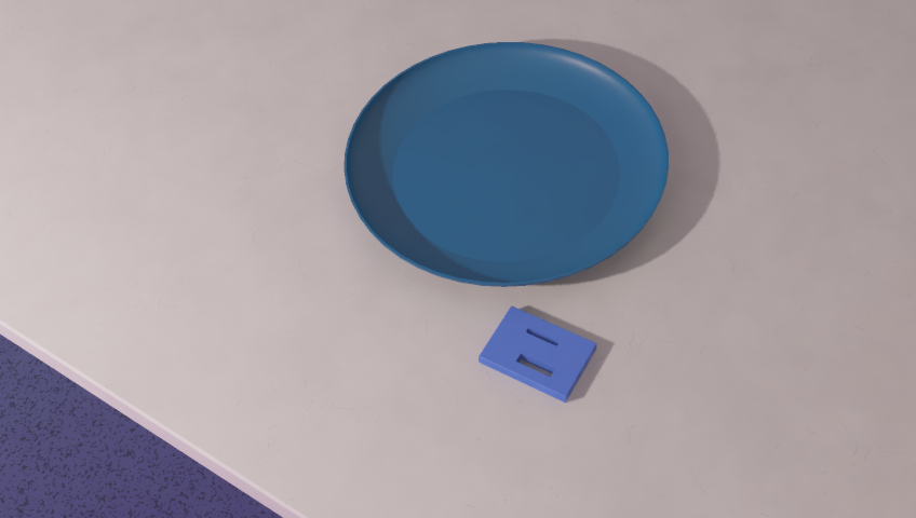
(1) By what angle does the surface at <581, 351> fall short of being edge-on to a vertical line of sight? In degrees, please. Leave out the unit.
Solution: 90
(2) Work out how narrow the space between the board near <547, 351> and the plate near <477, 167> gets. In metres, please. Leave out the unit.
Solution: 0.014
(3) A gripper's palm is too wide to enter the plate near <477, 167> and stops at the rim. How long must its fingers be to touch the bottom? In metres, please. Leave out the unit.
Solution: 0.021
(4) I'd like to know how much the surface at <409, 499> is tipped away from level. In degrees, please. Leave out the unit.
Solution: 0
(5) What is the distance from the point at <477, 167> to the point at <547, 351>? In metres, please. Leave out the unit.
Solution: 0.178
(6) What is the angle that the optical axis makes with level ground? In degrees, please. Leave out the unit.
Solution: 54
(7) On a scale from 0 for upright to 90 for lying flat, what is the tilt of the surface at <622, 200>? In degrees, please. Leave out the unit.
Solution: 72
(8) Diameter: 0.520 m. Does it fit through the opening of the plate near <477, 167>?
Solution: No.
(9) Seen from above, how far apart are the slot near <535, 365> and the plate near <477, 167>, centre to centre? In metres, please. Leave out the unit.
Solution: 0.180
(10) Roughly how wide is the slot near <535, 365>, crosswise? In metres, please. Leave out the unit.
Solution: 0.007
